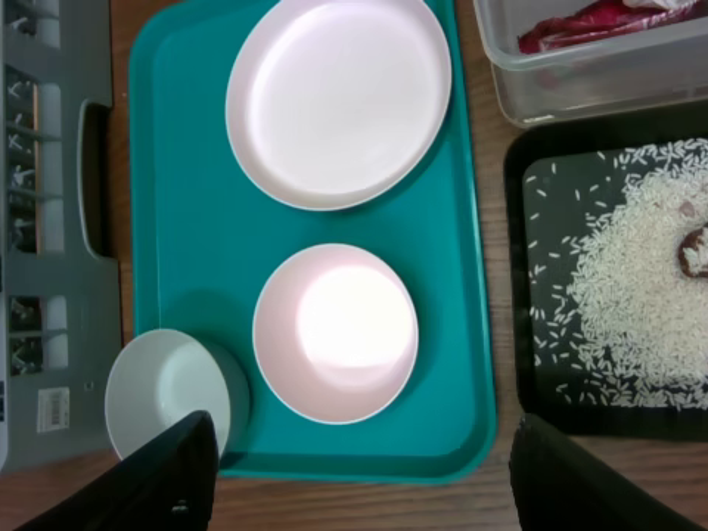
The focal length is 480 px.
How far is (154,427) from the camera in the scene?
0.409 metres

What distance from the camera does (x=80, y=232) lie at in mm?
425

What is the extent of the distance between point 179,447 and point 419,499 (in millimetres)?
306

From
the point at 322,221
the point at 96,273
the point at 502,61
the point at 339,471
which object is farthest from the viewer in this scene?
the point at 96,273

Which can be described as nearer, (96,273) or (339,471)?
(339,471)

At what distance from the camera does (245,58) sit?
1.291 feet

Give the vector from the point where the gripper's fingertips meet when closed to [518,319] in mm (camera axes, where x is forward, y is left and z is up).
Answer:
(229, -111, -2)

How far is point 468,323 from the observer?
13.19 inches

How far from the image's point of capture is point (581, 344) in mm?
309

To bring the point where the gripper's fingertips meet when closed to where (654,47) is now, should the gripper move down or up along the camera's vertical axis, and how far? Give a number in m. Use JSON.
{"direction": "up", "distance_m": 0.143}

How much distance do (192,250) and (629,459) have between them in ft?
1.205

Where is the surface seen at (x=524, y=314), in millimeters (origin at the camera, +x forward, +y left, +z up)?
(323, -116, -34)

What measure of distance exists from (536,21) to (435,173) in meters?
0.126

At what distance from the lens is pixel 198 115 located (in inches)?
17.12

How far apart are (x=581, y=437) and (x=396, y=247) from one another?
179 millimetres

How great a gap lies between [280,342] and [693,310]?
0.890 ft

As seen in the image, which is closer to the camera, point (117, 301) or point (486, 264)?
point (486, 264)

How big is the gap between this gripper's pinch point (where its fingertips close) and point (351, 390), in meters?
0.258

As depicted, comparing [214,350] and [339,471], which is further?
[214,350]

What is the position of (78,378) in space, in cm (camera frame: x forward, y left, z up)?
(40.3, 23.1, -9.5)

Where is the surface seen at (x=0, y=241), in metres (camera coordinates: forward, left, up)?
(0.365, 0.269, 0.019)

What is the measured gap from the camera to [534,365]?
12.58 inches

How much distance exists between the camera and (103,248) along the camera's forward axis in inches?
18.29

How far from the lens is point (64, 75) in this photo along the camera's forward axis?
43.4cm

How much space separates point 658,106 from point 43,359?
47.6 centimetres

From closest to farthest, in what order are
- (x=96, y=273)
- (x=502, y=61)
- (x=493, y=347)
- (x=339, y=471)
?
(x=502, y=61) < (x=493, y=347) < (x=339, y=471) < (x=96, y=273)

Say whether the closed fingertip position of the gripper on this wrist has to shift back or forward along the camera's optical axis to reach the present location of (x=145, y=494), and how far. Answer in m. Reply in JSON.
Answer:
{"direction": "back", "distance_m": 0.028}
